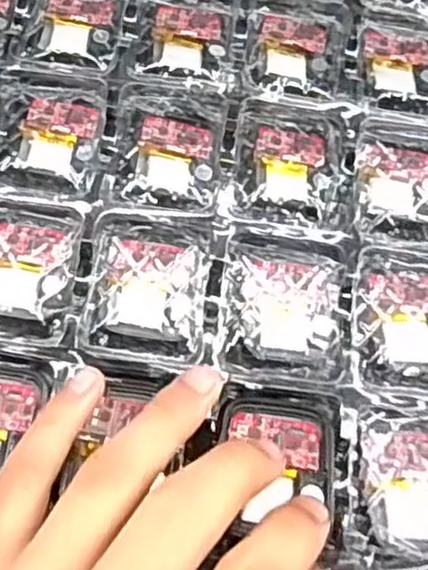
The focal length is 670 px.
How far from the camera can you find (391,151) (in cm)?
27.7

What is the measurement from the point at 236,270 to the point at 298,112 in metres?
0.073

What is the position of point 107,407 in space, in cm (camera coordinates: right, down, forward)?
(-3.8, 4.0, 24.2)

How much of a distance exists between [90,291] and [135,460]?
0.069 metres

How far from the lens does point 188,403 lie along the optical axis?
22.6cm

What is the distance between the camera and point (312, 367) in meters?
0.259

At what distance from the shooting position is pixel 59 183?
259 millimetres

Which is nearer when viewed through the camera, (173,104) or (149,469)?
(149,469)

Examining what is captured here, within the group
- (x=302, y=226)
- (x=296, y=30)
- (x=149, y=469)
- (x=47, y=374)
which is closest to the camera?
(x=149, y=469)

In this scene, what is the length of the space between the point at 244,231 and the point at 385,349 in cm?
6.7

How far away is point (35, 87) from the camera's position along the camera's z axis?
27.1 centimetres

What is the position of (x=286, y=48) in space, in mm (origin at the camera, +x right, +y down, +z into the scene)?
(33, -107, 292)

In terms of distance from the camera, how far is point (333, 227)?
0.268 m

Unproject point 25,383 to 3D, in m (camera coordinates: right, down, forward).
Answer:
(-0.066, 0.033, 0.240)

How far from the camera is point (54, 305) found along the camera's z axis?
25.3 centimetres

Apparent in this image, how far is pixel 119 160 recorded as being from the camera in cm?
26.6

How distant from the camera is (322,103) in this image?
0.277 meters

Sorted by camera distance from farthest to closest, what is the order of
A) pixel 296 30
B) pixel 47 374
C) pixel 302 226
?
pixel 296 30 → pixel 302 226 → pixel 47 374

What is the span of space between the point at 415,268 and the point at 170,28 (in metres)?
0.146

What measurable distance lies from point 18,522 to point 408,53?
24.4cm
